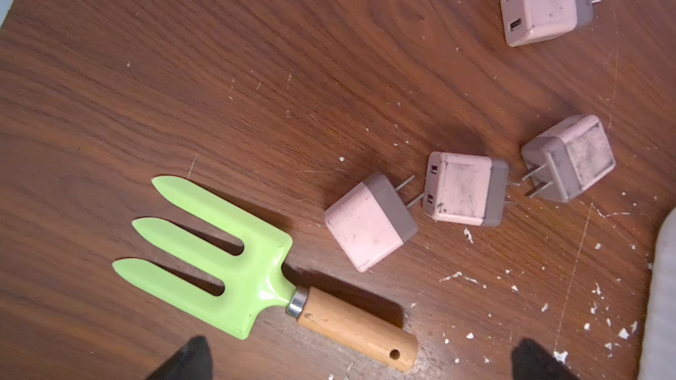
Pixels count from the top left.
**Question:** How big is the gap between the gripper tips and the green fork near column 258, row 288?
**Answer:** 11.2cm

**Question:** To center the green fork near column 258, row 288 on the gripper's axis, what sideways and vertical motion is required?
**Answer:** left by 6.0cm / down by 6.0cm

